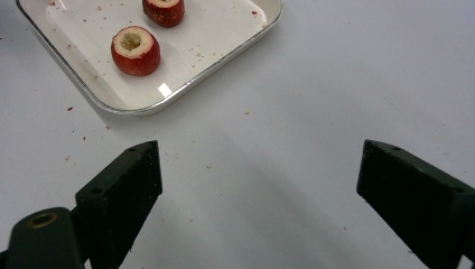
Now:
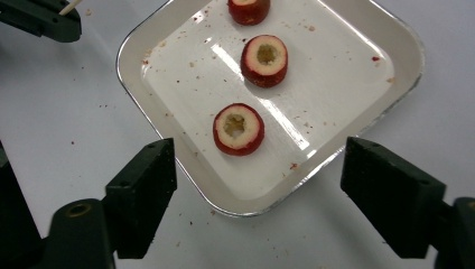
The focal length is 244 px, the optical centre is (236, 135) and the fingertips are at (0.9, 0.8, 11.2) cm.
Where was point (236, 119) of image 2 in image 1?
[134, 41]
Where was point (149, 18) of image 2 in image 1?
out of view
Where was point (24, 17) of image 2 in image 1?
out of view
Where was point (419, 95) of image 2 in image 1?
[285, 38]
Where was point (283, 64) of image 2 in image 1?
[178, 1]
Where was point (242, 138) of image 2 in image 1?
[137, 50]
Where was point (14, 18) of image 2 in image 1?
out of view
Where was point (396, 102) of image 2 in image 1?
[262, 30]
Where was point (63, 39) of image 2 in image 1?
out of view
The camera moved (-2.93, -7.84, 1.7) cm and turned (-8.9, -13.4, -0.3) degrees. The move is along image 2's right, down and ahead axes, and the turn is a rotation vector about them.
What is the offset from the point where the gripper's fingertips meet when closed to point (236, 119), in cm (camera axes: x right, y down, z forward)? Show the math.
Same point in image 1: (134, 41)
Lens distortion: small
Without the rotation = (134, 41) rotated by (8.9, 13.4, 0.3) degrees = (192, 2)
Disparity in y = 2 - 119 = -117 px
Pixels from centre = 2 - 135 = -133 px
Depth = (focal length · move down - pixels from centre · move ahead) / disparity = (244 · (-7.84) - (-133) · 1.7) / (-117) = (-1912.96 - (-226.1)) / (-117) = -1686.86 / (-117) = 14.4 cm
Right of the camera = (x - centre x) · depth / focal length = (236 - 236) · 14.4 / 244 = 0.0 cm
Down from the camera = (y - centre y) · depth / focal length = (119 - 135) · 14.4 / 244 = -0.9 cm
Offset = (right, down, depth) - fingertips = (0.0, -0.9, 14.4) - (0.9, 0.8, 11.2) = (-0.9, -1.7, 3.2) cm
Is that point where the fingertips would close? no
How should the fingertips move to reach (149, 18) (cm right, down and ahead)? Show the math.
Same point in image 1: out of view, so can't triangulate
Depth ≈ 16.8 cm
Right of the camera = (x - centre x) · depth / focal length = (149 - 236) · 16.8 / 244 = -6.0 cm
Down from the camera = (y - centre y) · depth / focal length = (18 - 135) · 16.8 / 244 = -8.1 cm
Offset = (right, down, depth) - fingertips = (-6.0, -8.1, 16.8) - (0.9, 0.8, 11.2) = (-6.9, -8.9, 5.6) cm
Is that point where the fingertips would close? no
